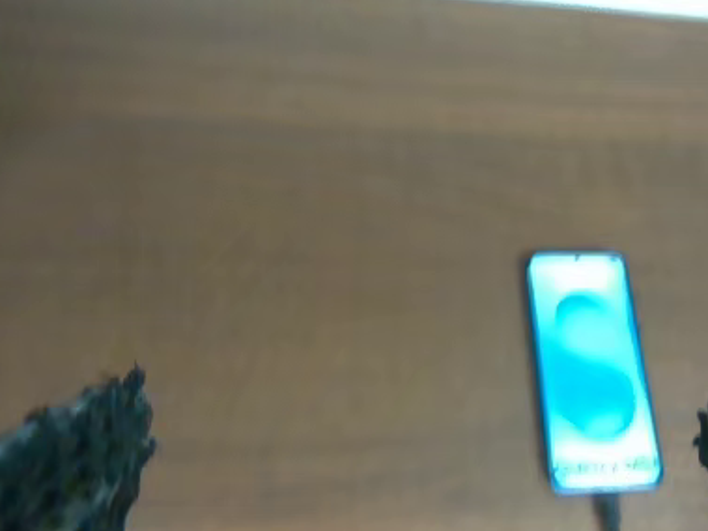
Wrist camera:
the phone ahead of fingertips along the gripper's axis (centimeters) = 24.2
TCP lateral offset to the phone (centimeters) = right 10.7
